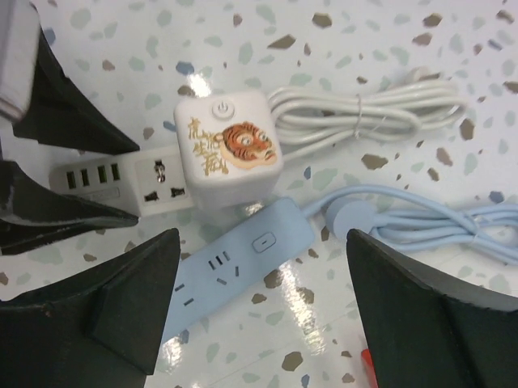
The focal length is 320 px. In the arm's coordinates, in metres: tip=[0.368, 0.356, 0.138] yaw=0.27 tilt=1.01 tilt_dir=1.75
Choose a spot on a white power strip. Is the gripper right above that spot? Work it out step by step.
White power strip: pixel (142, 182)
Spot straight below the gripper: (246, 238)
Offset right in the picture ~ -0.078 m
Offset up in the picture ~ 0.041 m
Picture right, in the arm's axes = (cos(yaw), sin(yaw)) = (cos(0.27), sin(0.27)) = (0.964, 0.267)
Picture up, in the arm's axes = (-sin(yaw), cos(yaw)) = (-0.267, 0.964)
Move = offset right * picture right + offset up * picture up = -0.078 * (0.964, 0.267) + 0.041 * (-0.267, 0.964) = (-0.086, 0.019) m
Target = tip + move = (0.368, 0.356) + (-0.086, 0.019) = (0.282, 0.375) m
Distance to move = sqrt((-0.086)**2 + 0.019**2) = 0.088 m
Lined up (within 0.02 m)? 0.088 >= 0.02, so no
